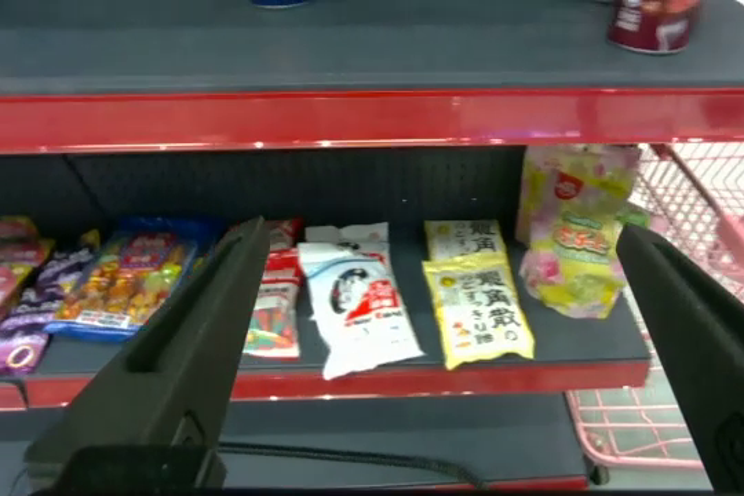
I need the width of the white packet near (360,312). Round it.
roughly 5 inches

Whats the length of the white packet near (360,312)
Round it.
I make the white packet near (360,312) about 7 inches.

